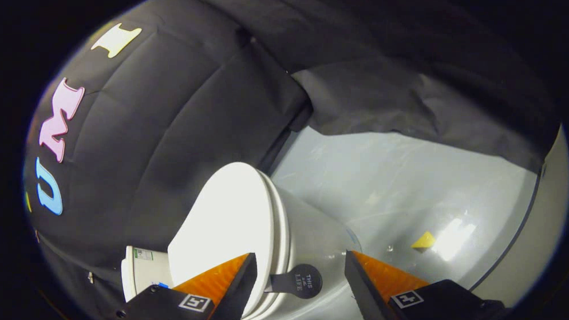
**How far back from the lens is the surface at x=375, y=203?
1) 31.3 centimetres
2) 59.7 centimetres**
2

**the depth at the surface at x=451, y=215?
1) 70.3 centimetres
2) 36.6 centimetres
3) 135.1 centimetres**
2

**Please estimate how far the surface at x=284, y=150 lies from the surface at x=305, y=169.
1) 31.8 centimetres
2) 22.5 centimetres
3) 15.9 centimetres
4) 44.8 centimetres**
2

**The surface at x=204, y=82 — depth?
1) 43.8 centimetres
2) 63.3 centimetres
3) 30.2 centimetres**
2

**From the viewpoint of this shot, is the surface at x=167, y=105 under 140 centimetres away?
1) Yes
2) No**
1

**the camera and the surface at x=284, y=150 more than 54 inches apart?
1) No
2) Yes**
1

